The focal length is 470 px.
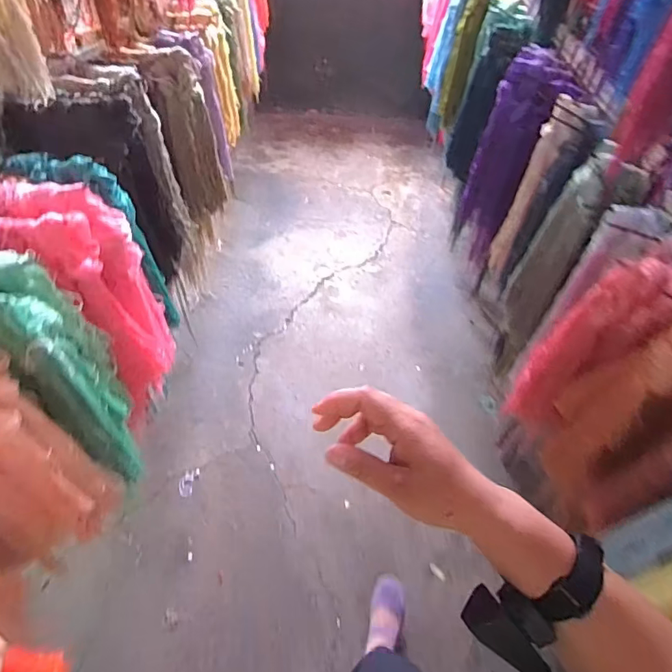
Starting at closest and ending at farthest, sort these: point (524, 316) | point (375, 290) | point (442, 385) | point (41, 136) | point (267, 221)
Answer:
1. point (41, 136)
2. point (524, 316)
3. point (442, 385)
4. point (375, 290)
5. point (267, 221)

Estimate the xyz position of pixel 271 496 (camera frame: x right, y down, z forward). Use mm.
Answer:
(-211, 524, 1518)

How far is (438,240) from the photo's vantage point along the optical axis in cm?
247.0

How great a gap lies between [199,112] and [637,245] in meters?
1.213

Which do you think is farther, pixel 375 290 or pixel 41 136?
pixel 375 290

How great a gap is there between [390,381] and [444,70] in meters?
1.416

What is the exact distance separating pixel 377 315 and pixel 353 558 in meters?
1.053

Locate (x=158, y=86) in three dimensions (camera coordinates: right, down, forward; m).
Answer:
(-0.495, -0.697, 1.299)

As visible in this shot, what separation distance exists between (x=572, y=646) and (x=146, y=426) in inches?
56.28

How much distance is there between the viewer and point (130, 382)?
1003 millimetres

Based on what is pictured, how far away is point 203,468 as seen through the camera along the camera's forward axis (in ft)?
5.175

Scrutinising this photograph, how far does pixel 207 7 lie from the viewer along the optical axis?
5.293ft

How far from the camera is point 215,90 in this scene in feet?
5.452

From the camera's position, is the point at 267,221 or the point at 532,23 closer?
the point at 532,23

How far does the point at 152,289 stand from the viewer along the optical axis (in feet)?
3.509

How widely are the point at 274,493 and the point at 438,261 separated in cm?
141.6

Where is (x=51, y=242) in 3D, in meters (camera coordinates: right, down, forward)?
(-0.474, -0.155, 0.775)

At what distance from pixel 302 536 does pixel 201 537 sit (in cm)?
31.1

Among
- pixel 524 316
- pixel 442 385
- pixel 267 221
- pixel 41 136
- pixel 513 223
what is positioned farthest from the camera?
pixel 267 221

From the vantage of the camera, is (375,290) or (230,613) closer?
(230,613)

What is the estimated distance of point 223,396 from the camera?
1.771 m

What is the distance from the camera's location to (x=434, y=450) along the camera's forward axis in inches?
13.47

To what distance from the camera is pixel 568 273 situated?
1059 millimetres
